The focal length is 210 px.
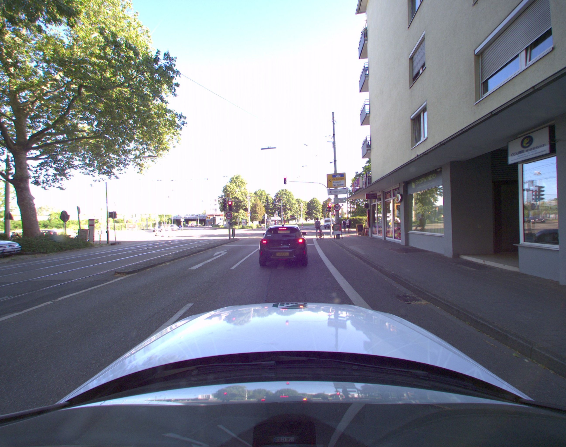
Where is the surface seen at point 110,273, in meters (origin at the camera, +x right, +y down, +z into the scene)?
(-5.46, 1.58, 6.55)

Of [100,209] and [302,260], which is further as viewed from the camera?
[100,209]

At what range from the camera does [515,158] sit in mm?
4804

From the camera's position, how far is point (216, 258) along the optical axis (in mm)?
8989

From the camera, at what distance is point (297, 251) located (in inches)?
277

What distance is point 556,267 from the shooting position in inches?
160

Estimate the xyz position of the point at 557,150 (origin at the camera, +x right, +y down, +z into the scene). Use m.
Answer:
(5.11, -1.35, 4.00)

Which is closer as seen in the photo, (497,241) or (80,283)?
(80,283)

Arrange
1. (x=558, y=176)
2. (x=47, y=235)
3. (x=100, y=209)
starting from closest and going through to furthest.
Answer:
(x=558, y=176), (x=47, y=235), (x=100, y=209)

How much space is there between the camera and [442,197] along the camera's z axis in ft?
24.2

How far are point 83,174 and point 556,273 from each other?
1323 inches

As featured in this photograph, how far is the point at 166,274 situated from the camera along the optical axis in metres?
6.43

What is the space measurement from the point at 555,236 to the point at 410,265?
284 centimetres

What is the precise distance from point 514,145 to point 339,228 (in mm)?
33336

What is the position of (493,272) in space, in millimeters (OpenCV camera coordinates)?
(4909, 1181, 5031)

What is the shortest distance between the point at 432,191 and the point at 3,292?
14.0m

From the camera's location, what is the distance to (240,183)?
59.2 meters

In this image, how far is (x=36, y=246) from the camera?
13.1 meters

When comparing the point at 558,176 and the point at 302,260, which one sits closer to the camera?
the point at 558,176

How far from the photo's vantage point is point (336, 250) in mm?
11018

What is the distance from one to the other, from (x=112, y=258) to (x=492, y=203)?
1531cm

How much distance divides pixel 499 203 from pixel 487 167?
1273 millimetres

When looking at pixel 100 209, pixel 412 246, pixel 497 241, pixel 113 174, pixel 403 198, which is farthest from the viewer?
pixel 100 209
